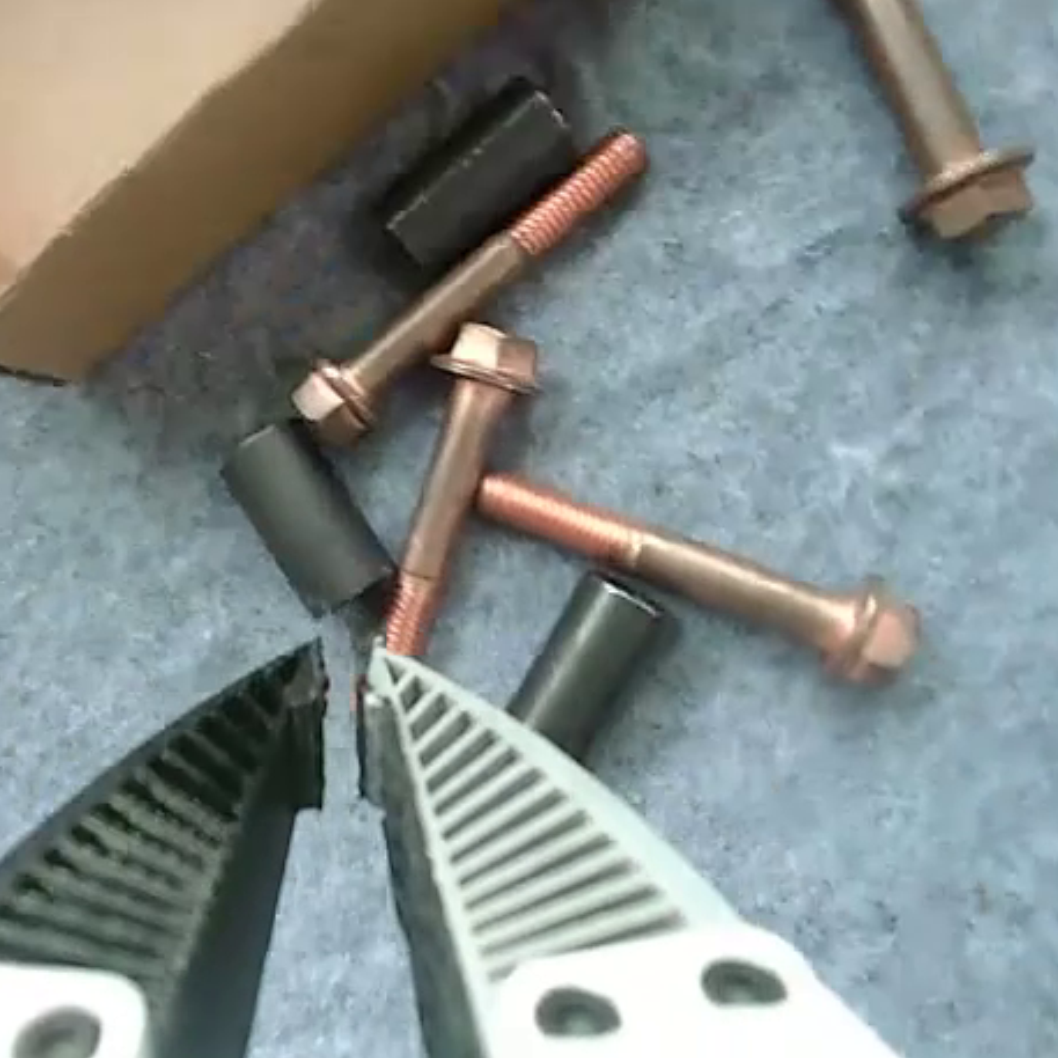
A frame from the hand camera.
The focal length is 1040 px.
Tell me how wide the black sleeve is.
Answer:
1.8 centimeters
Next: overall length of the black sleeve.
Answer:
3.5 centimeters
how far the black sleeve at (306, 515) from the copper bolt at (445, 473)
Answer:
2.6 centimeters
